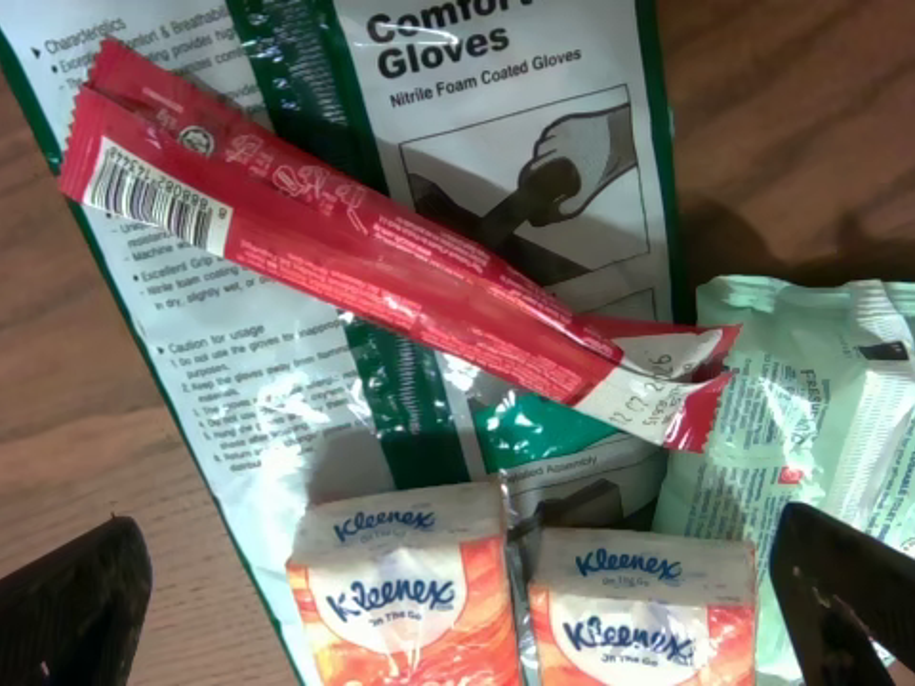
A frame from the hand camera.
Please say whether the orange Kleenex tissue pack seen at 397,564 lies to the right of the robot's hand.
No.

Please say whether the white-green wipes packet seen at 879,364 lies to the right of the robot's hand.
Yes.

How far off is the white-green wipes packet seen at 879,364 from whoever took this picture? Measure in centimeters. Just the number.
13.9

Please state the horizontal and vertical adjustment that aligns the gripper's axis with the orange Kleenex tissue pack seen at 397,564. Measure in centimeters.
1.2 left, then 3.5 down

